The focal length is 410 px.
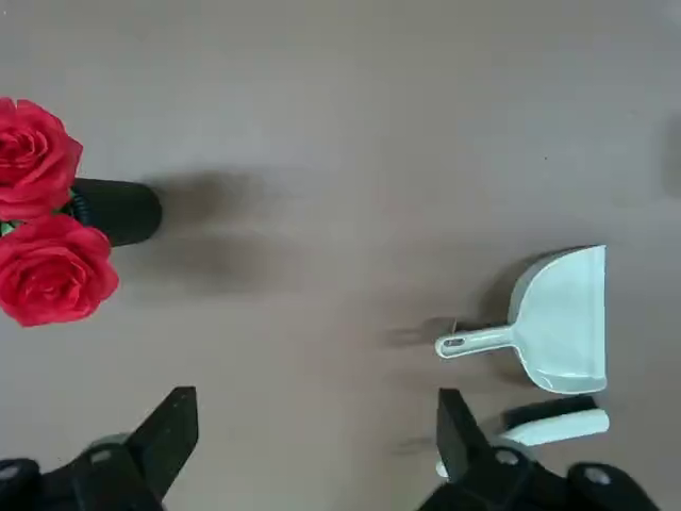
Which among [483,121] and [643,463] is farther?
[643,463]

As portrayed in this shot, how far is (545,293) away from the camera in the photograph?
637 millimetres

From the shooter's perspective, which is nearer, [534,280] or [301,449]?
[534,280]

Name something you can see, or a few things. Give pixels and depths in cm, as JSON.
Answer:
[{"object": "dustpan", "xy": [552, 323], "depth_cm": 64.2}]

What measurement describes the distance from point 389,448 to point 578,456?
320 mm

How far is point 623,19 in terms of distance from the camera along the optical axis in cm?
59.6

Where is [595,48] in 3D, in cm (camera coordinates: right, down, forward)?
(37.3, -31.4, 60.2)

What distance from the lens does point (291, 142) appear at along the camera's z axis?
2.076ft

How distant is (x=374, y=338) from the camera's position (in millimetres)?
672

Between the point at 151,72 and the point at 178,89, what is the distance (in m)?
0.047

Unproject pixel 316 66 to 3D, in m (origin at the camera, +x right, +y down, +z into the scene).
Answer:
(-0.039, -0.292, 0.617)

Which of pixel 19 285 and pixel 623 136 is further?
pixel 623 136

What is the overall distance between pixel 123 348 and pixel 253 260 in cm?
27.0

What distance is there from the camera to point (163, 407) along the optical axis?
13.5 centimetres

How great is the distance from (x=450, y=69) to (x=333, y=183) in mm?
242

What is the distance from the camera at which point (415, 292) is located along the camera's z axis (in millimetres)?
661

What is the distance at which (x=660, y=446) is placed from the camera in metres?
0.687

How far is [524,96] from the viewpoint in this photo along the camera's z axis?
0.614m
